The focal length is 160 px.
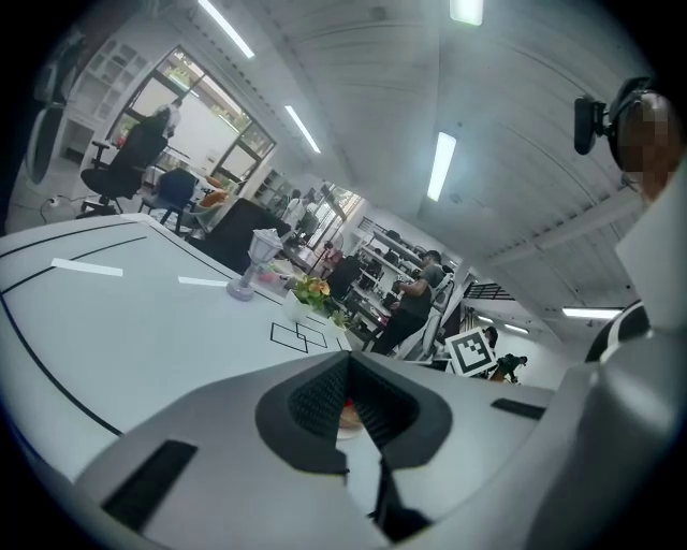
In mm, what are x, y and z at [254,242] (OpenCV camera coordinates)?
(-207, -72, 341)

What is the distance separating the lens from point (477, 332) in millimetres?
201

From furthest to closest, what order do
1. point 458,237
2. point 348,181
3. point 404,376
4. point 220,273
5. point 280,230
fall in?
point 348,181 > point 458,237 > point 280,230 > point 220,273 > point 404,376

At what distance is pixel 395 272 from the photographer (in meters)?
3.258

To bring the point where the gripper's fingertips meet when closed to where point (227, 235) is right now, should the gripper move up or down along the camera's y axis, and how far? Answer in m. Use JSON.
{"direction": "up", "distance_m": 0.291}

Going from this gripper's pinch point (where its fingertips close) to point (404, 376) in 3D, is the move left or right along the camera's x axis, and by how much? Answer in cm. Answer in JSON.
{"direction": "right", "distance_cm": 2.2}

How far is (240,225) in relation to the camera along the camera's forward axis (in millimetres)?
896

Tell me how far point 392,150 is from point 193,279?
2903 mm

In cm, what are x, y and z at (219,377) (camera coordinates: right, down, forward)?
(-17.7, 14.7, 17.1)

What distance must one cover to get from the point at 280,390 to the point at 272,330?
13.01 inches

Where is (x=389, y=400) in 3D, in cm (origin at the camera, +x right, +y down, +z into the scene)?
(2.2, 6.5, 6.9)

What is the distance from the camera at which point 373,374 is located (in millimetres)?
82

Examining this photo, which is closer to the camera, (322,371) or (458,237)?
(322,371)

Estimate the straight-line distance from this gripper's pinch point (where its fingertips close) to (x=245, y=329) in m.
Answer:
0.287

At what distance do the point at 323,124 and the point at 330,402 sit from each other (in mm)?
3502

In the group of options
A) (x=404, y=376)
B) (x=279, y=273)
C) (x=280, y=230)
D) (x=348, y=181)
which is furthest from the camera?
(x=348, y=181)

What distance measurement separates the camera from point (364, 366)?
0.294 feet

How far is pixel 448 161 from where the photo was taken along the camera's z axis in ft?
4.439

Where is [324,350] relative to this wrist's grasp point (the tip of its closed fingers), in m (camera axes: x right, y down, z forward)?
(-0.064, 0.155, 0.302)

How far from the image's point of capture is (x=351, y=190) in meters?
4.109

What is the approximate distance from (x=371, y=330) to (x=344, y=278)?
1.088m

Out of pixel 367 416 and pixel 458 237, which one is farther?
pixel 458 237

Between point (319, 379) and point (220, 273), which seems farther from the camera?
point (220, 273)

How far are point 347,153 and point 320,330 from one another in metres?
3.630

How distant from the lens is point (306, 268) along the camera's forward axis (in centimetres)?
376.4

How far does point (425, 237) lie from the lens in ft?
11.667

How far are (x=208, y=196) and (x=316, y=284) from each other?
256.7cm
